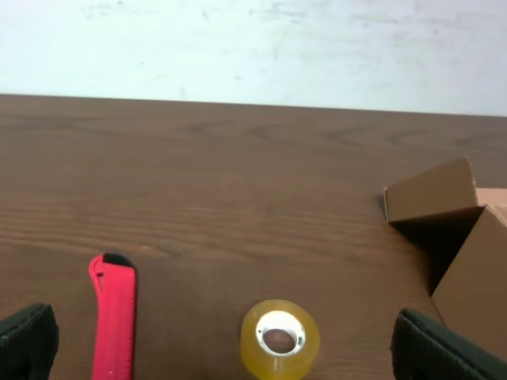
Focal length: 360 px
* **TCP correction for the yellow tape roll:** Right: 0.038 m / down: 0.130 m.
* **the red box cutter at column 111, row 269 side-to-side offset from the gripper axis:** Left: 0.088 m.
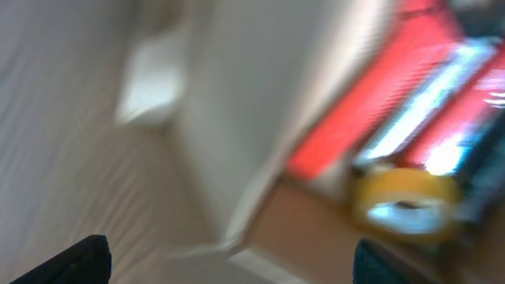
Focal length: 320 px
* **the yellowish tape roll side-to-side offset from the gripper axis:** Right: 0.113 m.
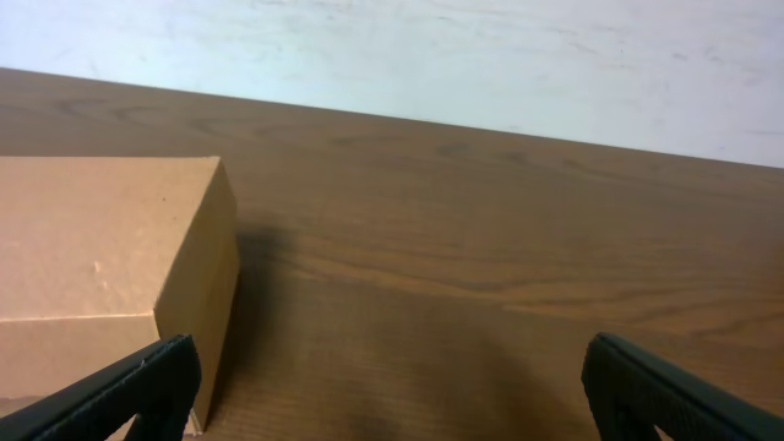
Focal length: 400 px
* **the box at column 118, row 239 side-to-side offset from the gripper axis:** Left: 0.127 m.
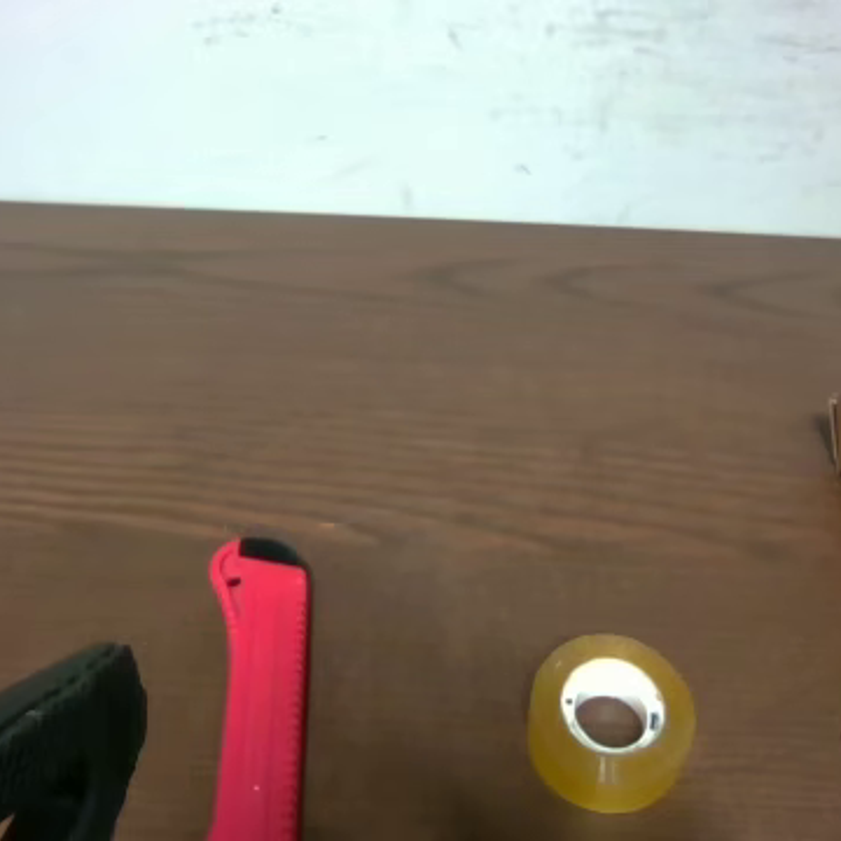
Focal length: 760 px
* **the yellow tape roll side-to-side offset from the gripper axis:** Right: 0.038 m.
